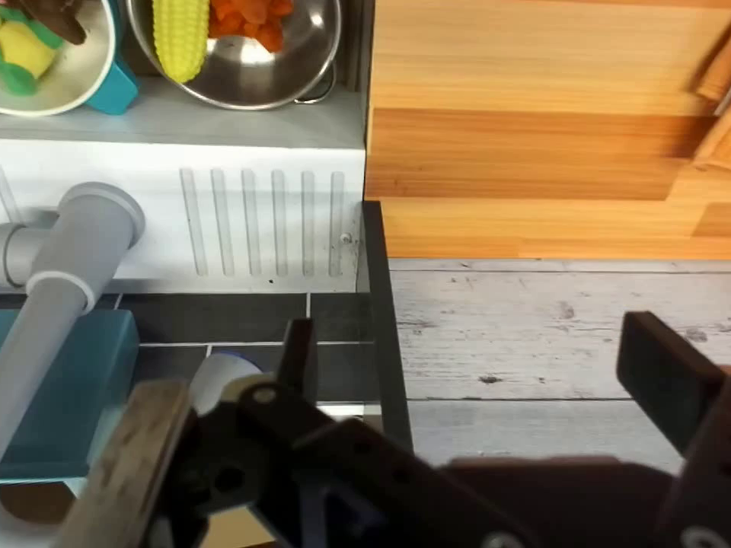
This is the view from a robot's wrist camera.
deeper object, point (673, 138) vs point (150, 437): point (673, 138)
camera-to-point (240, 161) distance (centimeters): 34
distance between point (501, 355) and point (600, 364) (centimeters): 7
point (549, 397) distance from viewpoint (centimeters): 34
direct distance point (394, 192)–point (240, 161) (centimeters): 10
